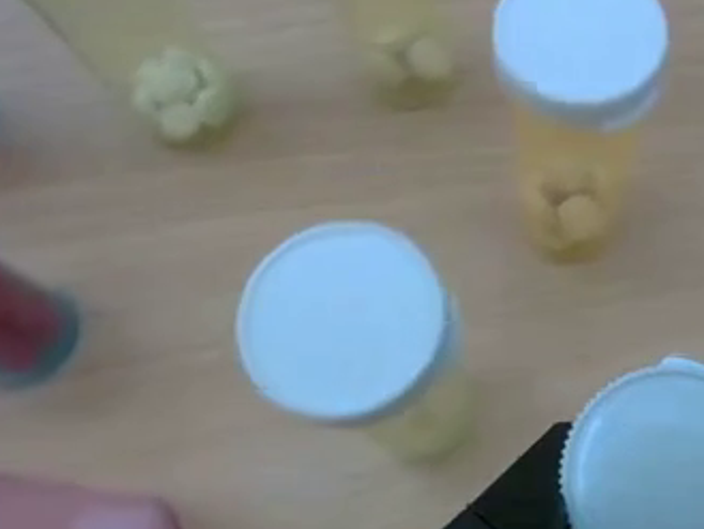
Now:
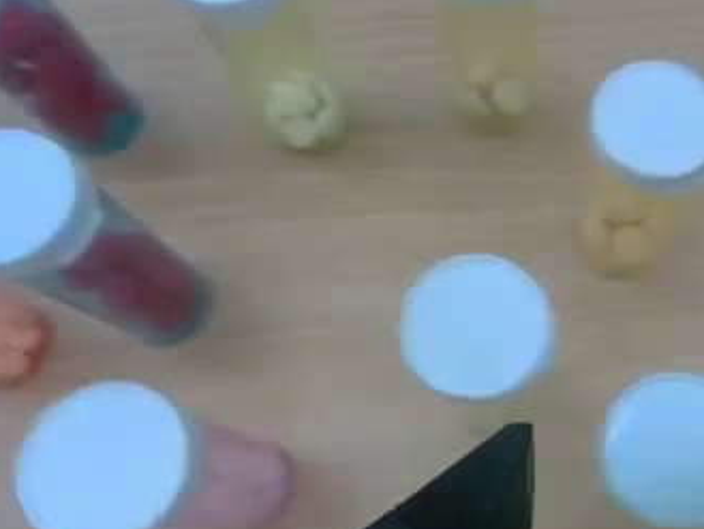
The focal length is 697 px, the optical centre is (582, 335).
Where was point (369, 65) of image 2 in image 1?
[261, 40]
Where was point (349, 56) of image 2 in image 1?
[238, 32]
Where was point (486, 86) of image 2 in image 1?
[399, 48]
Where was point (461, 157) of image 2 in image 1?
[374, 136]
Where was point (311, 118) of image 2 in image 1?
[190, 102]
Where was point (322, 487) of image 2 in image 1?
out of view
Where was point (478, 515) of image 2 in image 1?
on the gripper
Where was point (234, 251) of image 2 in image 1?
[103, 268]
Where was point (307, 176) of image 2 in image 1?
[190, 173]
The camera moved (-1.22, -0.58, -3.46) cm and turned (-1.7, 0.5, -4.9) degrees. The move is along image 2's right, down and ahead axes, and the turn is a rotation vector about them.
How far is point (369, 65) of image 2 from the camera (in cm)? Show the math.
In image 1: (261, 40)
Lens distortion: small
Without the rotation = (261, 40) rotated by (1.7, -0.5, 4.9) degrees = (277, -13)
Disparity in x = 277 - 369 = -92 px
Pixels from centre = 277 - 582 = -305 px
Depth = (focal length * move right - pixels from centre * move ahead) / disparity = (697 * (-1.22) - (-305) * (-3.46)) / (-92) = (-850.34 - 1055.3) / (-92) = -1905.64 / (-92) = 20.7 cm
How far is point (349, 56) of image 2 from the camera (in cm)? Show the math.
In image 1: (238, 32)
Lens distortion: small
Without the rotation = (238, 32) rotated by (1.7, -0.5, 4.9) degrees = (254, -24)
Disparity in x = 254 - 349 = -95 px
Pixels from centre = 254 - 582 = -328 px
Depth = (focal length * move right - pixels from centre * move ahead) / disparity = (697 * (-1.22) - (-328) * (-3.46)) / (-95) = (-850.34 - 1134.88) / (-95) = -1985.22 / (-95) = 20.9 cm
